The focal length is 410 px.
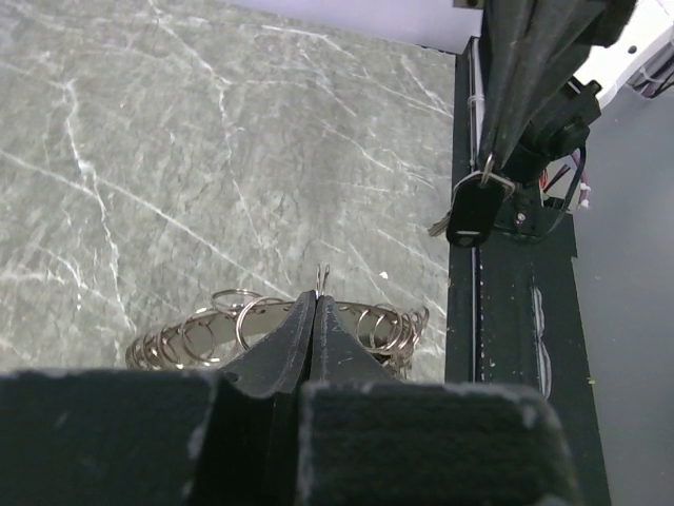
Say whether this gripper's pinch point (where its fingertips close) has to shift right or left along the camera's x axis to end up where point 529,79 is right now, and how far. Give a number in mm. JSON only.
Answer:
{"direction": "right", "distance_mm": 79}

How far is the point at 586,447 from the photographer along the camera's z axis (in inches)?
15.24

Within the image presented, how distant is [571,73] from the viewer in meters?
0.186

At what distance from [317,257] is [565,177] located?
1.209 feet

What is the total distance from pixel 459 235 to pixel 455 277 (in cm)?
27.9

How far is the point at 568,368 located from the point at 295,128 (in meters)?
0.425

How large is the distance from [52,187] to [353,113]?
1.237 feet

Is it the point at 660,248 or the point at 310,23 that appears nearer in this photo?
the point at 660,248

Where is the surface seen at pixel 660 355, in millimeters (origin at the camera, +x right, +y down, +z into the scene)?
(356, 110, 446)

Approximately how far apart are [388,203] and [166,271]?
0.261 metres

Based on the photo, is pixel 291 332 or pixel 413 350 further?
pixel 413 350

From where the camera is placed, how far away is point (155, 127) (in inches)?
20.06

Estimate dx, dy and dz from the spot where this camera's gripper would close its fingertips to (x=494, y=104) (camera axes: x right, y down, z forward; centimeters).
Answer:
(6.8, -7.7, 1.2)

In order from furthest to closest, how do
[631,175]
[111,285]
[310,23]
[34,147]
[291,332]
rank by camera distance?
[310,23] > [631,175] > [34,147] > [111,285] > [291,332]

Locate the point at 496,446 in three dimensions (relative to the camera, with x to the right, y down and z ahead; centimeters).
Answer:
(1.2, 1.4, 3.0)

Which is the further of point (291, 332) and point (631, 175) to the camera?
point (631, 175)

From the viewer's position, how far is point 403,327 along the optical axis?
41.7cm

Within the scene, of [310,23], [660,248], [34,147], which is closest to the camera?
[34,147]

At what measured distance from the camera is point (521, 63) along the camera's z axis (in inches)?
6.03

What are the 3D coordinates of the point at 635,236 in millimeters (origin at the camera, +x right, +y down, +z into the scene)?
(385, -24, 524)

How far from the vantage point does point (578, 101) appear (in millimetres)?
407

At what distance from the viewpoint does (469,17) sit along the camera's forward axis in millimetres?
667

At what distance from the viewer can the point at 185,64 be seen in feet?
1.874

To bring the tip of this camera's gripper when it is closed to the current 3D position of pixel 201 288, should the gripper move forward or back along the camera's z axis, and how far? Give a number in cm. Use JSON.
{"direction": "forward", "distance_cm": 26.8}

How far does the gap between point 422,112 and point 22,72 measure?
532 millimetres

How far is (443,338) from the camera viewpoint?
42.5cm

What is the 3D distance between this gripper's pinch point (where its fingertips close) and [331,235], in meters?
0.321
